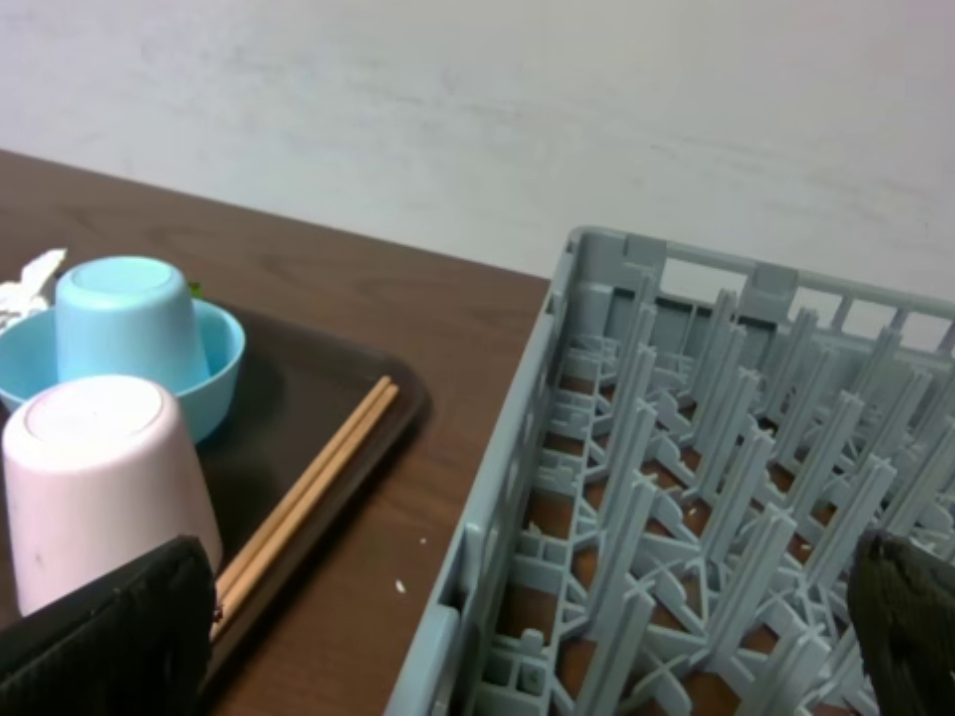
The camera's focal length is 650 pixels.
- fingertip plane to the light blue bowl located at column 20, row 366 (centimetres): 21.0
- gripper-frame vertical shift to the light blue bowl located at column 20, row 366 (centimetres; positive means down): 6.5
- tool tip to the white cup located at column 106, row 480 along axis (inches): 4.1
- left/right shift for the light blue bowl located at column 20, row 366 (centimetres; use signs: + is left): 24.6
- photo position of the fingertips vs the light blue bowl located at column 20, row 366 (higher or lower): lower
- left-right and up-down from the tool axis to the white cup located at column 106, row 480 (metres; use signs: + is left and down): (0.138, 0.056)
